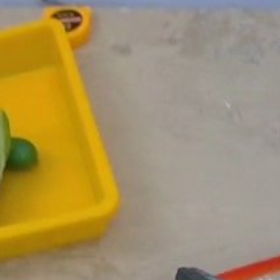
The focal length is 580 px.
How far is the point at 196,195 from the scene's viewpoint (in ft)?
1.82

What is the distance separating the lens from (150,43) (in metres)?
0.67

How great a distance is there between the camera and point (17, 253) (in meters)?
0.51

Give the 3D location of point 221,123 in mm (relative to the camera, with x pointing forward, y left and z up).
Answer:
(601, -75, 16)

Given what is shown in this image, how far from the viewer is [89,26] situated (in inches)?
26.46

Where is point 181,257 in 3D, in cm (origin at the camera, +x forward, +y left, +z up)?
(51.7, -3.2, -10.1)

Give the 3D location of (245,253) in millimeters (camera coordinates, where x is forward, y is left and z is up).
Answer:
(520, -85, -96)

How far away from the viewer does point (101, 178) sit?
49.1cm

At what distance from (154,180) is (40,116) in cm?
14.0

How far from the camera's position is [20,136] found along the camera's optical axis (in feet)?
1.95

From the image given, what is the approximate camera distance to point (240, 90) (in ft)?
2.05

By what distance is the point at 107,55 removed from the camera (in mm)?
663

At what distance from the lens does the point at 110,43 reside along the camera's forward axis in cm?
67.5
